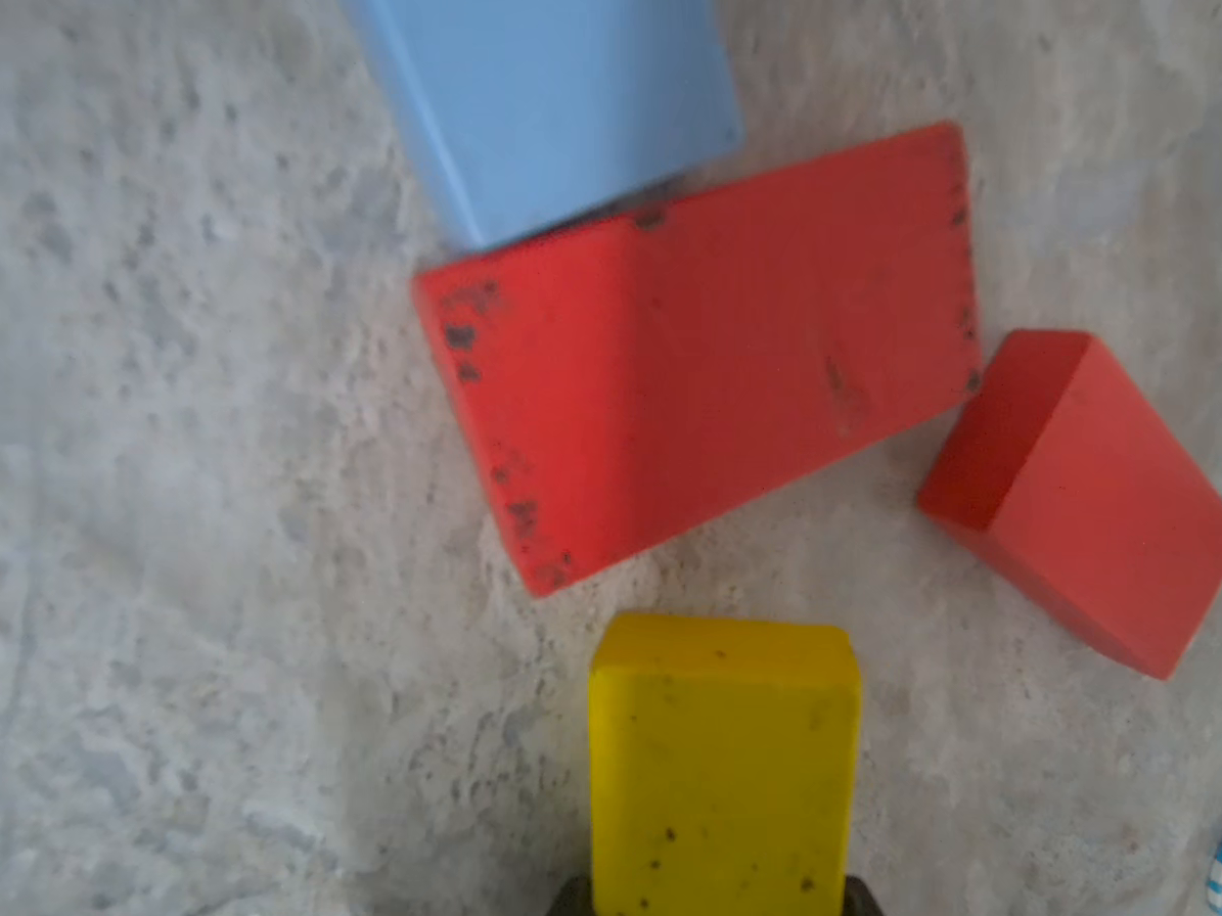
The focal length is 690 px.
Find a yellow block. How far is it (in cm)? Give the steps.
Location: (724, 705)
Edges: (593, 853), (846, 853)
Span in the image = 846 − 593 = 253 px
Actual span ≈ 2.9 cm
Depth = focal length × actual span / span in the image = 690 × 2.9 / 253 = 7.9 cm
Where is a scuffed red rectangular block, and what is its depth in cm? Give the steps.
Location: (676, 353)
Edges: (681, 199), (777, 487)
Span in the image = √((777 − 681)² + (487 − 199)²) = 304 px
Actual span ≈ 3.0 cm
Depth = focal length × actual span / span in the image = 690 × 3.0 / 304 = 6.8 cm
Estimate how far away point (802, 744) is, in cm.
7.5
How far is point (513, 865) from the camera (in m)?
0.09
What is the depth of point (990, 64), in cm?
9.5
